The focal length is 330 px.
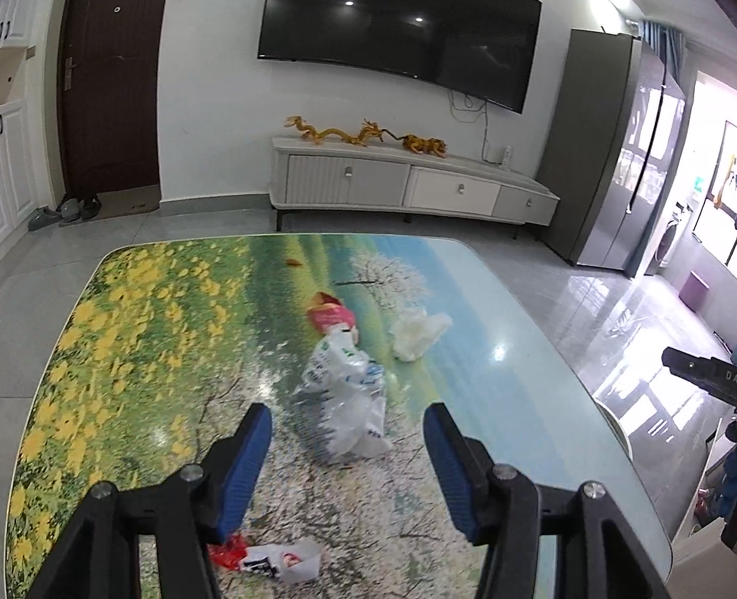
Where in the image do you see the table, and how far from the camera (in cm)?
(522,370), 31.8 cm

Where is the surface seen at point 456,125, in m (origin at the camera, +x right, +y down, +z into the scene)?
(0.530, -1.035, 1.681)

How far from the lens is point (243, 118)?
1318mm

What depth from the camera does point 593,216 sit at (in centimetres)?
167.3

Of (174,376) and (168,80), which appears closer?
(174,376)

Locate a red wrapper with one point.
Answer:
(330,314)

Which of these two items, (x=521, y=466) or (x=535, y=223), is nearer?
(x=521, y=466)

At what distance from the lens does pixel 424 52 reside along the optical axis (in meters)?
1.308

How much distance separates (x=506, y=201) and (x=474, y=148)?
39.4 centimetres

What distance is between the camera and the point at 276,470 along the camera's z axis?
7.62 inches

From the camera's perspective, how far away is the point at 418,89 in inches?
58.46

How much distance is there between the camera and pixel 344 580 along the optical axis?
14.0 cm

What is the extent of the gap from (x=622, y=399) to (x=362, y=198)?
4.804ft

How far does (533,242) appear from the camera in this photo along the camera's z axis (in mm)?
2058

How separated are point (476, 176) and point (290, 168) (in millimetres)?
973

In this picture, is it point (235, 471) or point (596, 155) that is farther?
point (596, 155)

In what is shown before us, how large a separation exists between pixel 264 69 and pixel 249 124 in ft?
0.966

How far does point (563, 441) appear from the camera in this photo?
248 millimetres

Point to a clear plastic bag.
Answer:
(345, 396)

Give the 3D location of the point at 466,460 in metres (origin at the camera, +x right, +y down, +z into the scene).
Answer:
(0.027, 0.043, 0.078)

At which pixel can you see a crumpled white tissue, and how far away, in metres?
(418, 333), 0.294 metres
